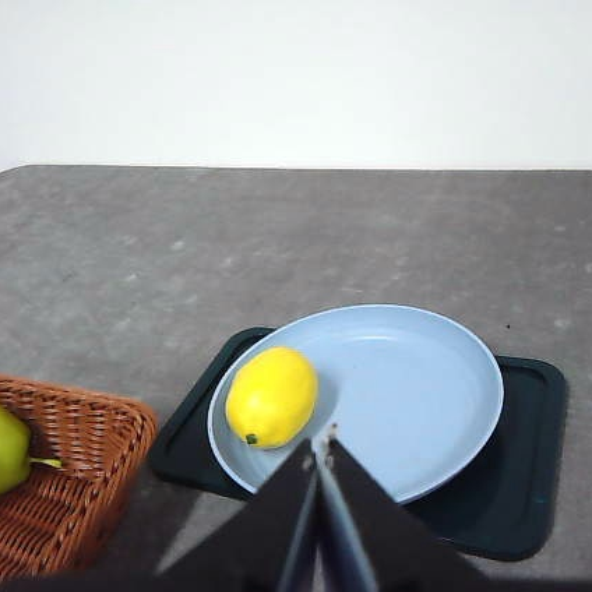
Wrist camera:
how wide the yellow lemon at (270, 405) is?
I'd put it at 6.7 centimetres.
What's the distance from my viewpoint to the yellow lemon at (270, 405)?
Around 39.6 centimetres.
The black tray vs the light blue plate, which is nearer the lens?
The black tray is the nearer one.
